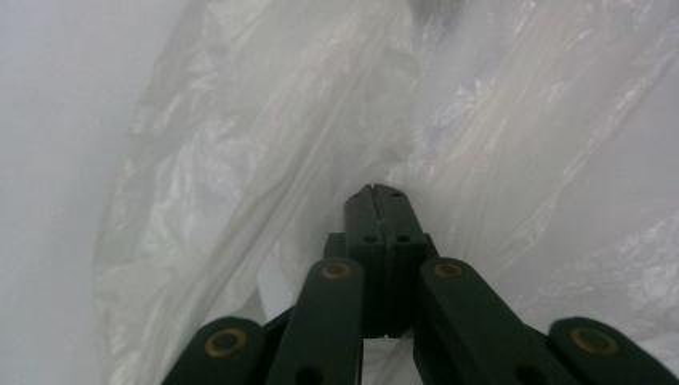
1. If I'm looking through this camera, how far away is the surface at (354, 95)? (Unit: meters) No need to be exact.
About 0.11 m from the camera.
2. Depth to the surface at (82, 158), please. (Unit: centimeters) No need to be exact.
Somewhere near 12 cm.
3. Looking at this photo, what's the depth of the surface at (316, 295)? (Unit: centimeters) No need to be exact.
7 cm from the camera.
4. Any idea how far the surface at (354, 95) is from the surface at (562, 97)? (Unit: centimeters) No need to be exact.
Around 6 cm.
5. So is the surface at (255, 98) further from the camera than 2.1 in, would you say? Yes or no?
yes
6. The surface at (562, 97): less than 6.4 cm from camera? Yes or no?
no
